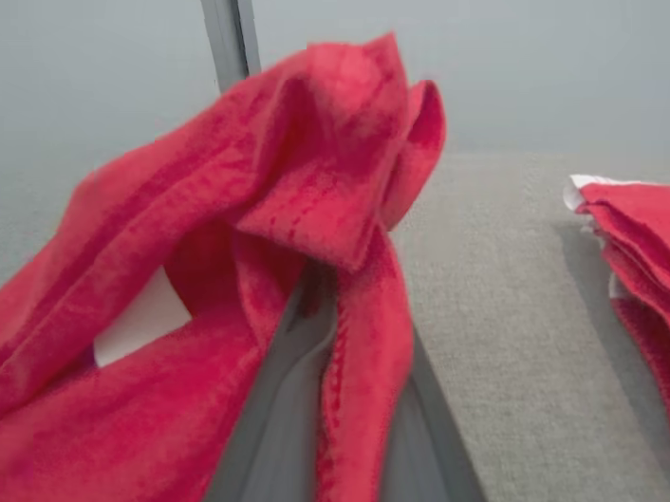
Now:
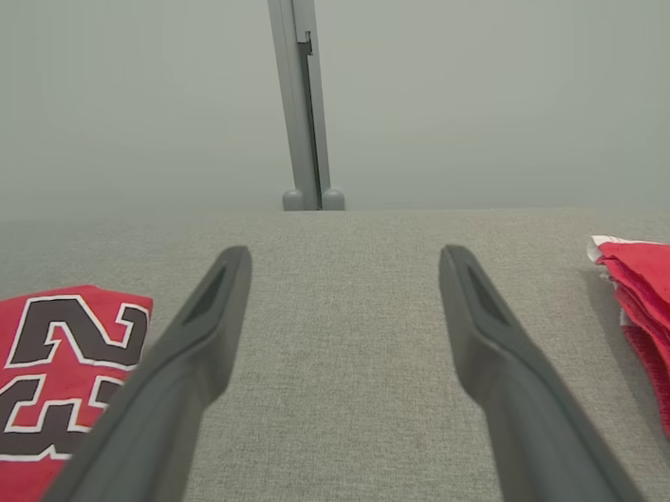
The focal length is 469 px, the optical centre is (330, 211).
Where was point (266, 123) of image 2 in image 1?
[190, 60]
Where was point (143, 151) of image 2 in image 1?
[47, 95]
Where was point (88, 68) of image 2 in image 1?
out of view
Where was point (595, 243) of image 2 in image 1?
[575, 185]
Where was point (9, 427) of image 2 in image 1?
out of view
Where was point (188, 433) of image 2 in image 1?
on the gripper
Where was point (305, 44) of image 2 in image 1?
out of view
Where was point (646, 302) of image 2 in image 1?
[654, 264]
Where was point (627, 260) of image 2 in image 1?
[622, 206]
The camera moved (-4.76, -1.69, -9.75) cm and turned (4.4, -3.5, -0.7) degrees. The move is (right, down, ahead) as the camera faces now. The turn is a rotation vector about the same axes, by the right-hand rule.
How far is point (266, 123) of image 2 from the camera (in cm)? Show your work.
In image 1: (190, 60)
Lens distortion: small
Corrected for the turn = (190, 60) rotated by (-4.4, 3.5, 0.7) degrees = (225, 99)
Disparity in x = 225 - 266 = -41 px
Pixels from centre = 225 - 330 = -105 px
Depth = (focal length * move right - pixels from centre * move ahead) / disparity = (469 * (-4.76) - (-105) * (-9.75)) / (-41) = (-2232.44 - 1023.75) / (-41) = -3256.19 / (-41) = 79.4 cm
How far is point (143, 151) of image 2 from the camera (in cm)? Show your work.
In image 1: (47, 95)
Lens distortion: small
Corrected for the turn = (47, 95) rotated by (-4.4, 3.5, 0.7) degrees = (90, 133)
Disparity in x = 90 - 143 = -53 px
Pixels from centre = 90 - 330 = -240 px
Depth = (focal length * move right - pixels from centre * move ahead) / disparity = (469 * (-4.76) - (-240) * (-9.75)) / (-53) = (-2232.44 - 2340) / (-53) = -4572.44 / (-53) = 86.3 cm
